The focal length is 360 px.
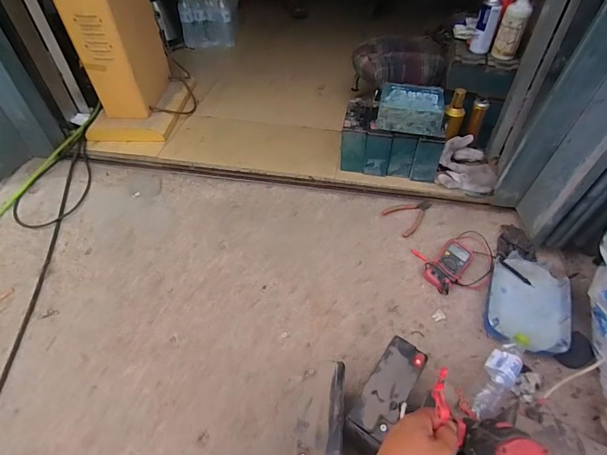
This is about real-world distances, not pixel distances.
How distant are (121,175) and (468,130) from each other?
1.14 meters

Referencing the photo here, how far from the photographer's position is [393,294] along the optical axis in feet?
2.96

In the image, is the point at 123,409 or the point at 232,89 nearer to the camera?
the point at 123,409

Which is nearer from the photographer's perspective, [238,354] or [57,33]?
[238,354]

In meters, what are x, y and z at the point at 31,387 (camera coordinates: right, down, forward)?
(-0.581, 0.344, 0.817)

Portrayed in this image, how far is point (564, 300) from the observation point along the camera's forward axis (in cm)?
84.1

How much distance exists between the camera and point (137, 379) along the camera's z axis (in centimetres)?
81.8

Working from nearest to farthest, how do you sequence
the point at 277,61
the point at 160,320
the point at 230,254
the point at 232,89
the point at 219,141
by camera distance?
the point at 160,320
the point at 230,254
the point at 219,141
the point at 232,89
the point at 277,61

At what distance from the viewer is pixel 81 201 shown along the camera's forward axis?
1130mm

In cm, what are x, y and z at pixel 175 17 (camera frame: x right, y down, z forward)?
(-63.7, -105.8, 186.0)

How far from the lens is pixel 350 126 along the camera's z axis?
1.06 meters

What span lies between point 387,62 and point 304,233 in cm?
68.0

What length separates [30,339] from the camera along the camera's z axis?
34.80 inches

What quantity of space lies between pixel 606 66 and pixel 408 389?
76.0 cm

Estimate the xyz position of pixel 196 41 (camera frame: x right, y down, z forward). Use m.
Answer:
(-0.545, -0.963, 1.908)

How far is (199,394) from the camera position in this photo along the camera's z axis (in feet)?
2.61

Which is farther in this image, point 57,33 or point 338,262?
point 57,33

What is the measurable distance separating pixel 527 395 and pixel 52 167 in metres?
1.47

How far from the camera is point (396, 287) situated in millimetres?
915

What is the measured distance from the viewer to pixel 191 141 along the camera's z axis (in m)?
1.31

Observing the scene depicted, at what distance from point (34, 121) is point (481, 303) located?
139.4 cm

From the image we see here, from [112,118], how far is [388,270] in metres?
1.09

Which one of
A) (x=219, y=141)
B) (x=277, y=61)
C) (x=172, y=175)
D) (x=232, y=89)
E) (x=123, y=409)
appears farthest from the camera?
(x=277, y=61)
